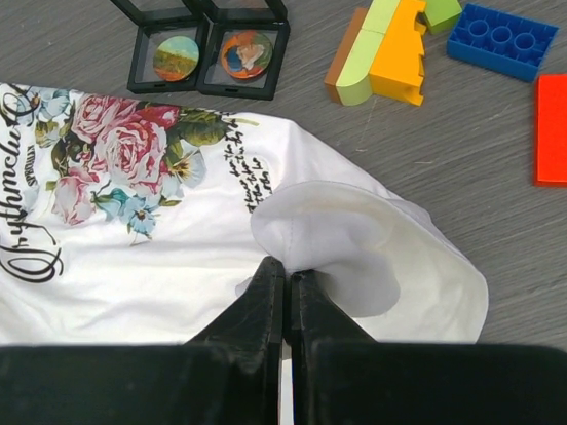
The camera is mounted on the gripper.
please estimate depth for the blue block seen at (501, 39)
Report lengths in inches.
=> Looks like 12.1in.
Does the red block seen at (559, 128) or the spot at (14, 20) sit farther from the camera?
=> The spot at (14, 20), it's more distant.
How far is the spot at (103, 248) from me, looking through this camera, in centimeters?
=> Close to 38.6cm.
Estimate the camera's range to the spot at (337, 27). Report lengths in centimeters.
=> Roughly 36.7cm.
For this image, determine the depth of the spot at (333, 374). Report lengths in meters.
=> 0.035m from the camera.
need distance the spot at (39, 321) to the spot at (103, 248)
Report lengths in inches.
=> Estimated: 3.4in.
